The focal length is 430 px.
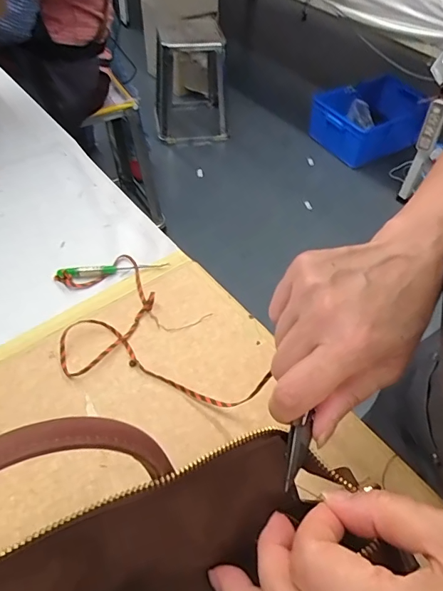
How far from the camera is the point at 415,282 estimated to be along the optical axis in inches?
9.69

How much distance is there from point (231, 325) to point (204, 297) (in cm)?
4.6

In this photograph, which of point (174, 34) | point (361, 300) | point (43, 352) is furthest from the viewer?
point (174, 34)

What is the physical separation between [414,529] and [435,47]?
5.760 ft

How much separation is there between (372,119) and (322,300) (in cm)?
186.9

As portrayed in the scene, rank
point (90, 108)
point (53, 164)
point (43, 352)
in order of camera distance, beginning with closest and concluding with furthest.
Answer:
1. point (43, 352)
2. point (53, 164)
3. point (90, 108)

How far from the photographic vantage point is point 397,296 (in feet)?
0.779

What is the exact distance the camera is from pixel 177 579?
0.208m

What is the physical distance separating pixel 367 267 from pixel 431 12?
1511 mm

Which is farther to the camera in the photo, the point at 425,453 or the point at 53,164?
the point at 53,164

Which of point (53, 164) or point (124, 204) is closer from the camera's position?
point (124, 204)

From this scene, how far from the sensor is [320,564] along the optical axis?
159 millimetres

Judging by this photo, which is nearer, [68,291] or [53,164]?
[68,291]

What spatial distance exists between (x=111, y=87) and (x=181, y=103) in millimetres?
961

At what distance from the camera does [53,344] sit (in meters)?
0.451

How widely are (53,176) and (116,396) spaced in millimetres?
368

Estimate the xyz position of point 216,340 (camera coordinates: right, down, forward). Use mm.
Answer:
(-6, 48, 459)

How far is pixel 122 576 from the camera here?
0.197 m

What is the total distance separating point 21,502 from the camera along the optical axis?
0.359m

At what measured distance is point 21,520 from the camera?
0.353 m

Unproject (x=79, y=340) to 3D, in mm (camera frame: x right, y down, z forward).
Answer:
(-148, 46, 453)

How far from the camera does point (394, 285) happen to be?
0.791 ft

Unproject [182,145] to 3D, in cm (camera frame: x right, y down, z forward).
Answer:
(-17.8, -68.7, 198.9)
